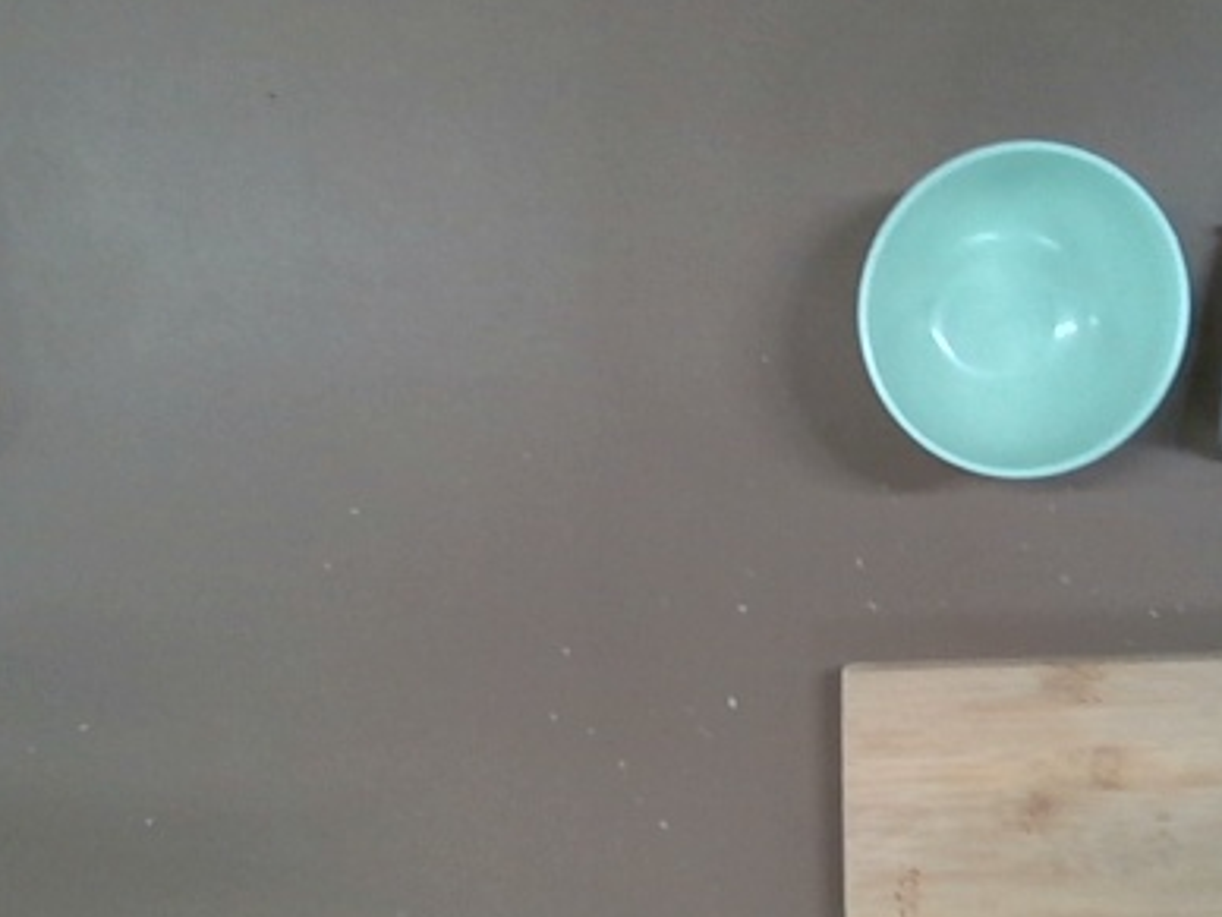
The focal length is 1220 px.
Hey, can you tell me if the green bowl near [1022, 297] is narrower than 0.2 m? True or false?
true

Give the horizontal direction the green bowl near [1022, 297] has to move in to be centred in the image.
left

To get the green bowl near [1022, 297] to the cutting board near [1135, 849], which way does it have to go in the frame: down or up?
down

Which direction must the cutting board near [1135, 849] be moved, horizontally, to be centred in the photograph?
left

